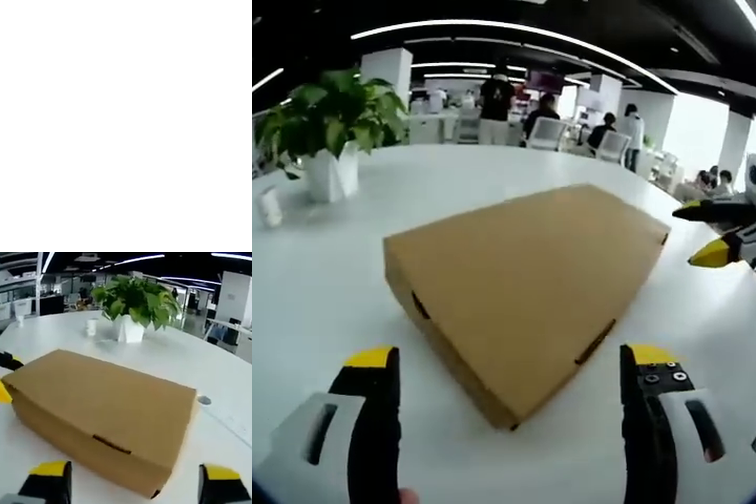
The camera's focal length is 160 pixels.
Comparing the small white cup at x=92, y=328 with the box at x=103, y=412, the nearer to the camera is the box.
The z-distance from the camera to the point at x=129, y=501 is 6 inches.
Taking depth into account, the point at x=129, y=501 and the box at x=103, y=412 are 5 inches apart.
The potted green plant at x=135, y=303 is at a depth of 23 inches.
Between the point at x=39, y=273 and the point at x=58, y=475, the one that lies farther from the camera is the point at x=39, y=273.
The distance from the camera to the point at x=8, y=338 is 29 inches.
